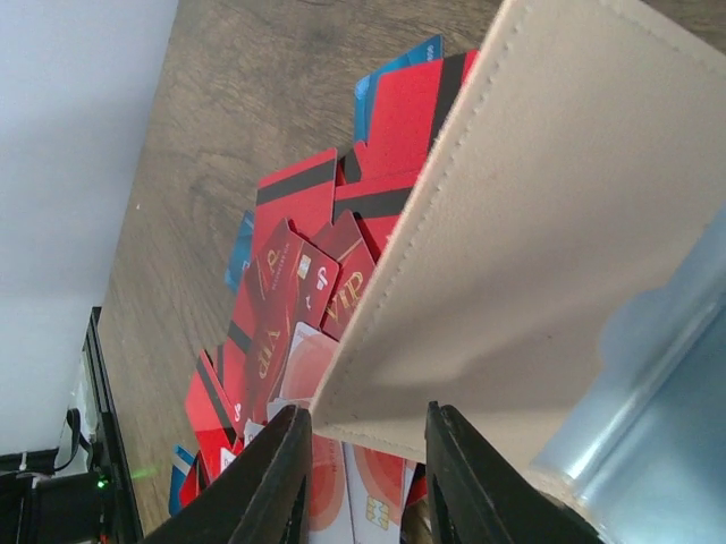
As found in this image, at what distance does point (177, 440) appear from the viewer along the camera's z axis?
1.133 ft

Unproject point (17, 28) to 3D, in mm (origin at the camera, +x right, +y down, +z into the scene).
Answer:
(-366, -259, 468)

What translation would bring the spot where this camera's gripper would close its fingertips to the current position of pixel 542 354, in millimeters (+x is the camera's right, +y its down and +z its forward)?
(39, -16, 4)

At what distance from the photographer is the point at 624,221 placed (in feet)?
0.289

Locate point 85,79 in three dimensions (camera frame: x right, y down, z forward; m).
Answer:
(-0.326, -0.228, 0.518)

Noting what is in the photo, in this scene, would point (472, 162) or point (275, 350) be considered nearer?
point (472, 162)

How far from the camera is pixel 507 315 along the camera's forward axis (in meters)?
0.094

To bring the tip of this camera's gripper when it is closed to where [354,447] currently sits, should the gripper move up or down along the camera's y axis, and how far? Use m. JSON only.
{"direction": "down", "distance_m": 0.034}

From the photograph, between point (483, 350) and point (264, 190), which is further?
point (264, 190)

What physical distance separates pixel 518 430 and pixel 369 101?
0.529ft

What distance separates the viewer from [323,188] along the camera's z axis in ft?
0.729

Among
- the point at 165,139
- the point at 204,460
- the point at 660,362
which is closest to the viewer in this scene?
the point at 660,362

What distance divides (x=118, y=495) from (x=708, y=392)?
0.485m

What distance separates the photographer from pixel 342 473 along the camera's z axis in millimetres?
175

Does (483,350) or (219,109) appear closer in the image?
(483,350)

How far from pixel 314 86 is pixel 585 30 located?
19.8cm

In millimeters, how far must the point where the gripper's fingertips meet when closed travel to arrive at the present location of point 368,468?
81

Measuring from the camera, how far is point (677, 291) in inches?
3.80

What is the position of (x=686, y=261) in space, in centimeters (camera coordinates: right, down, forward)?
(7.0, -0.2, 9.3)

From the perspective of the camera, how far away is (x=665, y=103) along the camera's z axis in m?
0.080

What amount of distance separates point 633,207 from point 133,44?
1.992ft

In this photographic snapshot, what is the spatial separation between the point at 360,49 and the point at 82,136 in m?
0.476

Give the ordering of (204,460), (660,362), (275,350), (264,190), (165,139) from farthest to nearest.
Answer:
1. (165,139)
2. (204,460)
3. (264,190)
4. (275,350)
5. (660,362)

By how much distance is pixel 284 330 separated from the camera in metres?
0.225

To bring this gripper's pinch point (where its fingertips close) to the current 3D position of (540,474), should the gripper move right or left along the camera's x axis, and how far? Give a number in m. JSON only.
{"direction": "right", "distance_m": 0.045}

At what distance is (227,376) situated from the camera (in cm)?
28.5

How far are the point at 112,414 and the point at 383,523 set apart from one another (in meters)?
0.452
